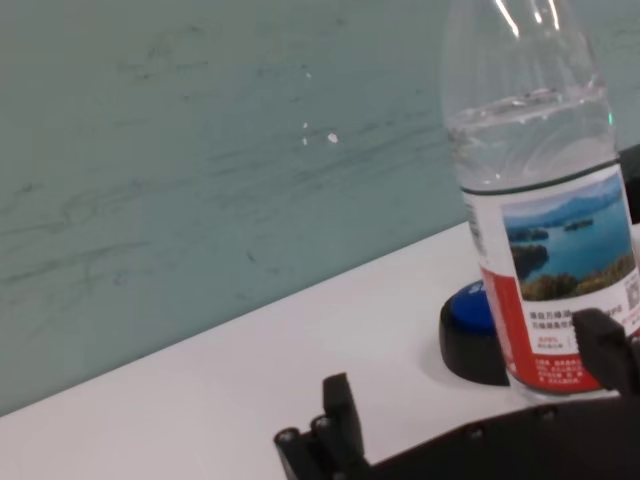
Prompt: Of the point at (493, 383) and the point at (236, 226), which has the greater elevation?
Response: It's the point at (236, 226).

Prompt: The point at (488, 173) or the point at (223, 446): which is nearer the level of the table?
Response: The point at (223, 446) is lower.

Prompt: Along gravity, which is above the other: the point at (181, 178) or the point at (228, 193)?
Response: The point at (181, 178) is higher.

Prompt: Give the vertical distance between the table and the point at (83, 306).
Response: It's 6.0cm up.

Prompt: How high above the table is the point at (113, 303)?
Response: Its height is 5.3cm.

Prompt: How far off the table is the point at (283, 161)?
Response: Its height is 11.8cm.

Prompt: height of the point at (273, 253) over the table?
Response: Its height is 4.2cm.

